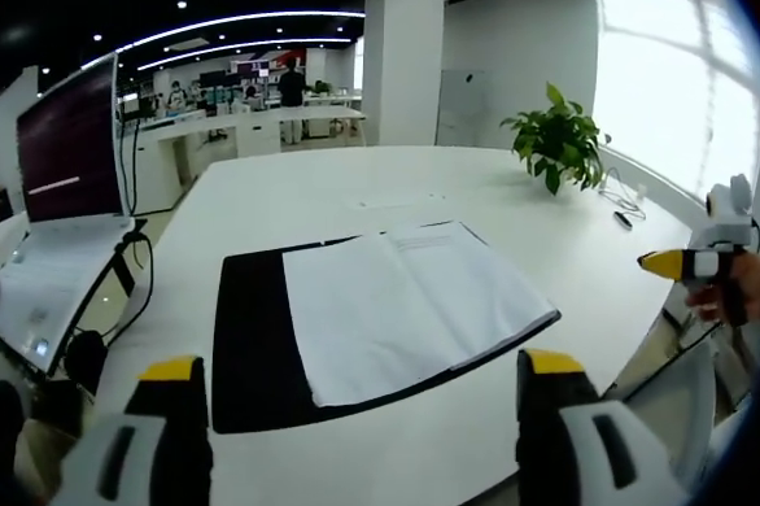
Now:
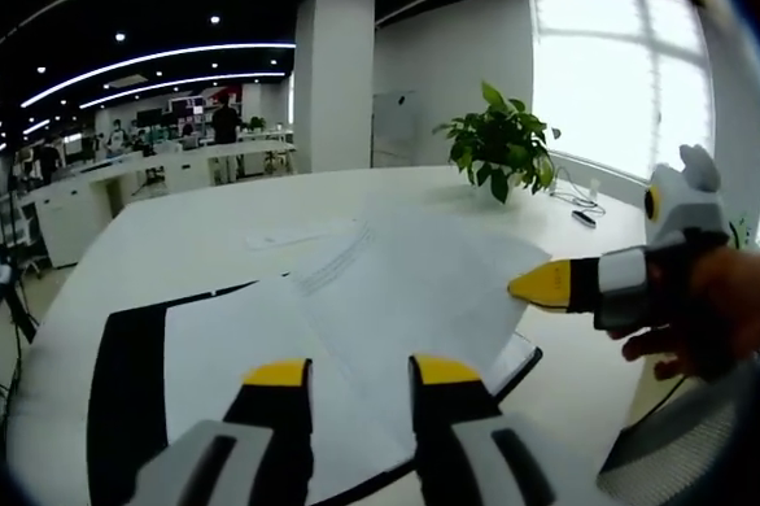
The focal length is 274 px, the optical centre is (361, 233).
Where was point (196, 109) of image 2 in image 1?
[262, 72]
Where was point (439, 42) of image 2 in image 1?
[506, 25]
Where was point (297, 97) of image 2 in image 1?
[367, 69]
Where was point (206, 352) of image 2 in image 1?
[326, 286]
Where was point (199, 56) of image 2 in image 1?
[263, 21]
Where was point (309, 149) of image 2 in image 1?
[378, 120]
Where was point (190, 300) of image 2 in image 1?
[302, 247]
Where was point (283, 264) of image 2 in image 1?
[378, 224]
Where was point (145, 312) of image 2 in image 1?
[262, 256]
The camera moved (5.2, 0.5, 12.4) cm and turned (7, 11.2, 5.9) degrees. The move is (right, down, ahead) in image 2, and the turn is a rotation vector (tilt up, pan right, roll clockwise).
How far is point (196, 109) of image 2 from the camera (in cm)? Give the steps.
In image 1: (262, 72)
Lens distortion: too large to triangulate
Estimated depth ≈ 388.8 cm
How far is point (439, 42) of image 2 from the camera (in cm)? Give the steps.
In image 1: (506, 25)
Lens distortion: too large to triangulate
Estimated depth ≈ 258.6 cm
